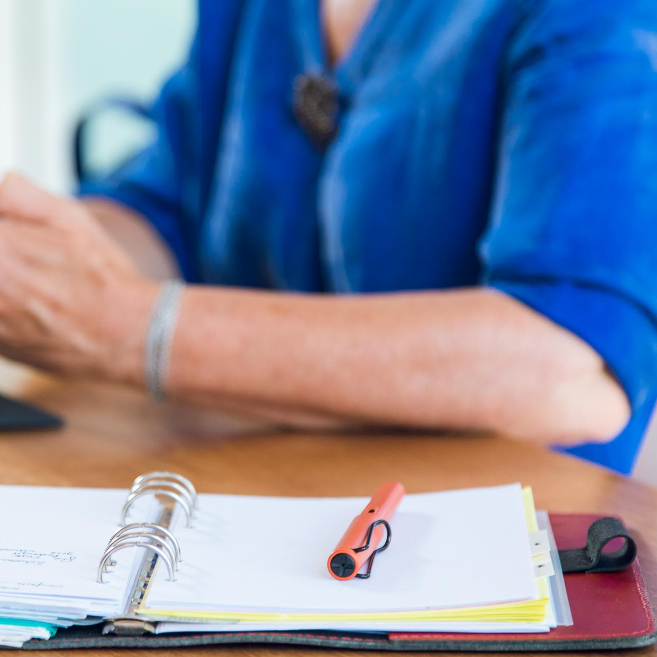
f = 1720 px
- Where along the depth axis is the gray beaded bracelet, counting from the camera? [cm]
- About 89.2 centimetres.
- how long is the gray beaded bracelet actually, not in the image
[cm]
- About 6.3 centimetres.
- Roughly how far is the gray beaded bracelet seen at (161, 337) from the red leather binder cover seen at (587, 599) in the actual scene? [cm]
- About 29.9 centimetres.
